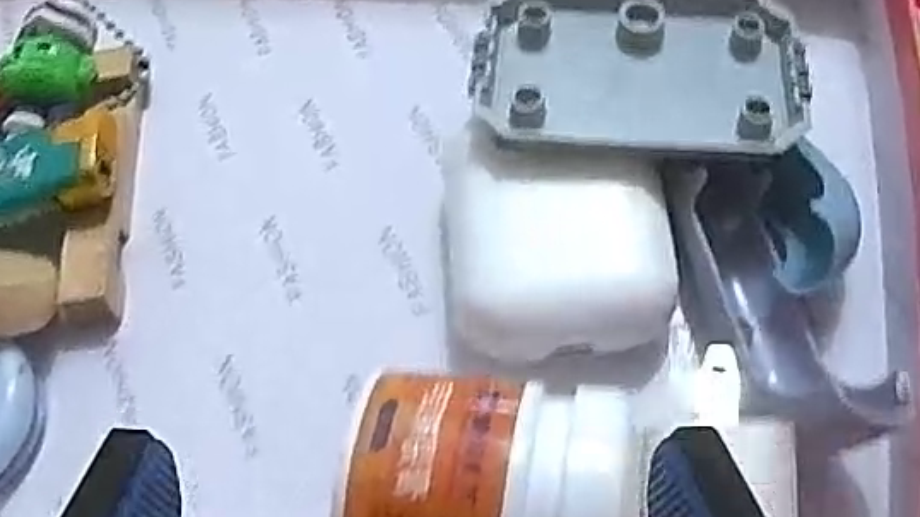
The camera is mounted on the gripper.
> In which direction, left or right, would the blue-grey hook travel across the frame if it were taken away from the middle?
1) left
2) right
2
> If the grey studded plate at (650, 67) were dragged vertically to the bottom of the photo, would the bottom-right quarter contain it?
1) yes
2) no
1
